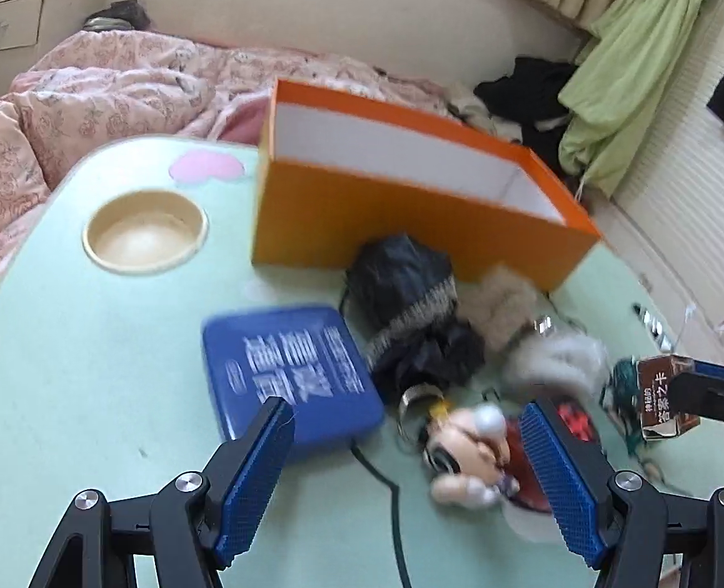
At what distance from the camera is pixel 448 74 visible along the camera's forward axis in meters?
1.296

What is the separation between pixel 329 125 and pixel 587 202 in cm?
118.4

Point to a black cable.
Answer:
[397,540]

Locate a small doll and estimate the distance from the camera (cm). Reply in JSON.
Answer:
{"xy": [463, 459], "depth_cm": 13.7}

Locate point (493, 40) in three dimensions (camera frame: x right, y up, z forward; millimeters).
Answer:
(474, 987, 1184)

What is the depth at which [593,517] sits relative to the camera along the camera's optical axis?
5.7cm

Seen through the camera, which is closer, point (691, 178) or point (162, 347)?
point (162, 347)

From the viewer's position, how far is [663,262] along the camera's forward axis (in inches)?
32.64

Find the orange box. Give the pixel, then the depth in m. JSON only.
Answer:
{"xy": [407, 222], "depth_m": 0.205}

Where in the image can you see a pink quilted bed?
(94, 92)

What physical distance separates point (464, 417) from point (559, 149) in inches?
47.26

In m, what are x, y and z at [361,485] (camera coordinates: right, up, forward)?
(-0.002, -0.078, 0.143)

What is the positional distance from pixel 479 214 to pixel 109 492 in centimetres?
22.6

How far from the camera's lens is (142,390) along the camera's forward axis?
142mm

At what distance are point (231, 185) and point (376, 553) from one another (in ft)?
0.828

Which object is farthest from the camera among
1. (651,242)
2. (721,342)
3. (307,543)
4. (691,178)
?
(651,242)

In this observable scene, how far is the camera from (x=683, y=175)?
767 mm

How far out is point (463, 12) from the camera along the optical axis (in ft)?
3.634

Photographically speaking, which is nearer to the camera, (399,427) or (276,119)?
(399,427)

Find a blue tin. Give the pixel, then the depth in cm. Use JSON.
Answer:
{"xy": [289, 366], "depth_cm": 14.9}

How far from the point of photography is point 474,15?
1.115 meters

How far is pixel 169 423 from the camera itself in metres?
0.137
